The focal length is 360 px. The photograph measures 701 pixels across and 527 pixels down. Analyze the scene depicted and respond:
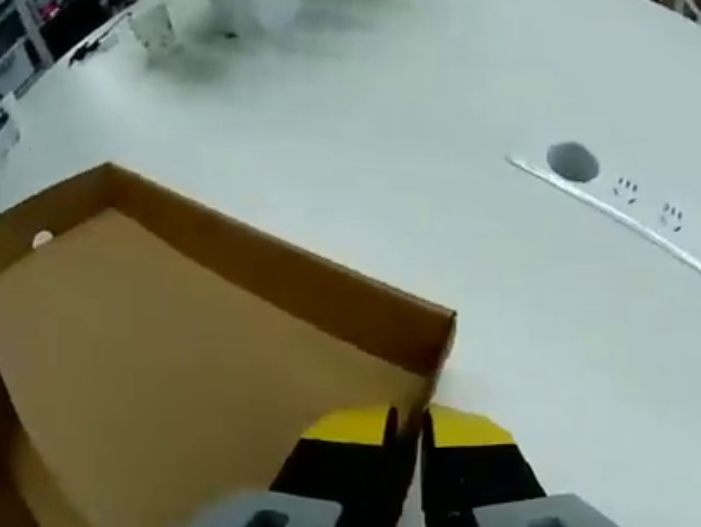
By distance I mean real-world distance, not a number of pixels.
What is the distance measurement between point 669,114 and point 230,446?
429 millimetres

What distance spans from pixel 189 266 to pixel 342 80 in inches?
8.75

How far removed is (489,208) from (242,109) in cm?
25.0

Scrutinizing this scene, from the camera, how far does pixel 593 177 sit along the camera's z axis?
0.694ft

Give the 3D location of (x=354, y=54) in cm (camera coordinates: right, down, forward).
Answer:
(-0.2, -22.0, 34.2)

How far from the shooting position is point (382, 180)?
0.243 meters

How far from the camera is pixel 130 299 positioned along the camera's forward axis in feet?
0.687

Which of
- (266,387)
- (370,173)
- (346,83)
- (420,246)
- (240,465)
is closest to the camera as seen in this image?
(240,465)

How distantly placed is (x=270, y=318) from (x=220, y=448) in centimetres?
7.4

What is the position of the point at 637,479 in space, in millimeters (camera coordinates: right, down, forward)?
(139, 117, 119)

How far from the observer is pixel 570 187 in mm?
211

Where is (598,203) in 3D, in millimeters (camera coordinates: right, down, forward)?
(164, -38, 201)

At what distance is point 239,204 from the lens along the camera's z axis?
0.258 metres

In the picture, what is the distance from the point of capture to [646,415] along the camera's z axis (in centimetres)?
13.4

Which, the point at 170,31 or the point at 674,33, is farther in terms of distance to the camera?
the point at 170,31

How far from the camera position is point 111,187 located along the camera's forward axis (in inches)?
10.14

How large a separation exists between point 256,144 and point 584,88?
30.3cm

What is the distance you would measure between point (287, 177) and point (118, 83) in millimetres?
470

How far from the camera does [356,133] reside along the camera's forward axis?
273 mm

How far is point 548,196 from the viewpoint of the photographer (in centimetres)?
21.2

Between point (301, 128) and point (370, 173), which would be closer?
point (370, 173)

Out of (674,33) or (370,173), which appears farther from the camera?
(674,33)

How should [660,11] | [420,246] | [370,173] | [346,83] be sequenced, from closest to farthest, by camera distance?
[420,246]
[370,173]
[346,83]
[660,11]
